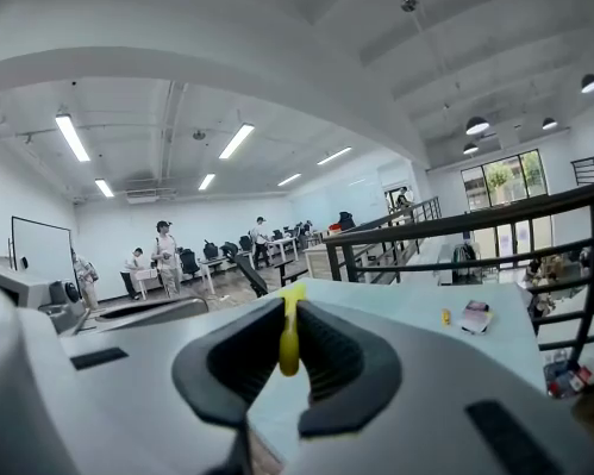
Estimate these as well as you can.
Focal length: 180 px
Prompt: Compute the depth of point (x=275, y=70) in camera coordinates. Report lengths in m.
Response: Roughly 0.926 m.

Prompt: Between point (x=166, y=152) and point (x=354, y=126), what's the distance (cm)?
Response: approx 384.4 cm

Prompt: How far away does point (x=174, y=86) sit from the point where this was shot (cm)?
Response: Roughly 158.5 cm from the viewpoint.

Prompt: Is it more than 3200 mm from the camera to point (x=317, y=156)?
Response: yes

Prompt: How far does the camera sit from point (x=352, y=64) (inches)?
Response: Close to 73.0 in.

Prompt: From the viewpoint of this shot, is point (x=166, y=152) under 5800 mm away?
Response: yes

